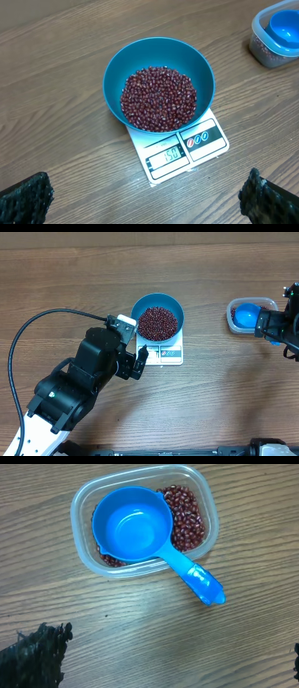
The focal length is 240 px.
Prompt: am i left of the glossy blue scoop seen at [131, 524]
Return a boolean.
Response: False

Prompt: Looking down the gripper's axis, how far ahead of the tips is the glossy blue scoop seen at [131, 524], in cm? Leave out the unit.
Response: 22.1

